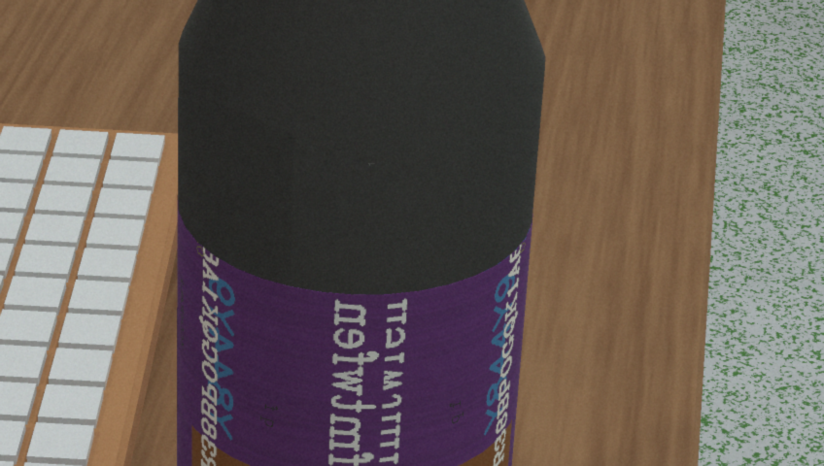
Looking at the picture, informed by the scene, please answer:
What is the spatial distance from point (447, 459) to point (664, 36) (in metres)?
0.46

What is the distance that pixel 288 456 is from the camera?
0.52 meters

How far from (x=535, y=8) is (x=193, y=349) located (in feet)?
1.54

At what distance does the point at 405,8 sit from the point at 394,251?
1.96 inches

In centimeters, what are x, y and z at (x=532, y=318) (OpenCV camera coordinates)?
(3.8, 2.7, 78.0)

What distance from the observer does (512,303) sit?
52.7 centimetres

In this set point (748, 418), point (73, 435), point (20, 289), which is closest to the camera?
point (73, 435)

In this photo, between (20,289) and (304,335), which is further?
(20,289)

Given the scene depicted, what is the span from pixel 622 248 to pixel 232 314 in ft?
1.06

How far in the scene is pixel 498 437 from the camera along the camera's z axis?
543 mm

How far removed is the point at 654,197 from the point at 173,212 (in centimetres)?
16.7

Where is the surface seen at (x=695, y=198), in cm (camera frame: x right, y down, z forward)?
(9.7, -1.2, 85.2)

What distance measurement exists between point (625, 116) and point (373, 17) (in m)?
0.43

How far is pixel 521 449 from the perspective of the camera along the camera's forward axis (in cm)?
71.8

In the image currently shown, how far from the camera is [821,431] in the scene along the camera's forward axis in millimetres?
2034

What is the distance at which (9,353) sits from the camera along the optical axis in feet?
2.35

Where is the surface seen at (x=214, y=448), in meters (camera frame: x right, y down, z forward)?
(-0.042, 0.046, 0.536)

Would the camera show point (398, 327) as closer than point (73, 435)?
Yes

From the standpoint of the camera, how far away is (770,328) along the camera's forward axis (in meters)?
2.17

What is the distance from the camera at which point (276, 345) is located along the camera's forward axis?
0.51 meters

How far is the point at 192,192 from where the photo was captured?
1.684ft

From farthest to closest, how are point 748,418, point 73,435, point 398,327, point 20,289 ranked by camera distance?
point 748,418, point 20,289, point 73,435, point 398,327
